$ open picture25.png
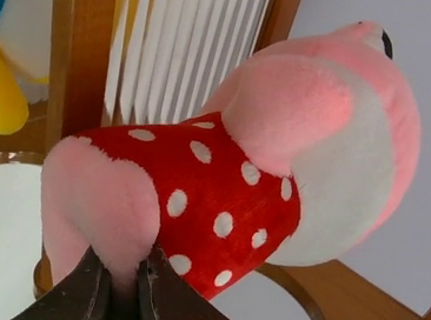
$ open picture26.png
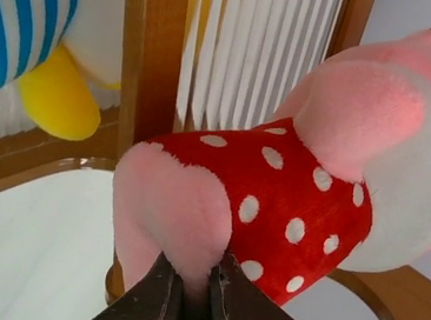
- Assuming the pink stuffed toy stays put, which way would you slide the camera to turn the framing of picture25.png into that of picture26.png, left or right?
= left
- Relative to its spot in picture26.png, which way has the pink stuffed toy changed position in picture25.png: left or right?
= left
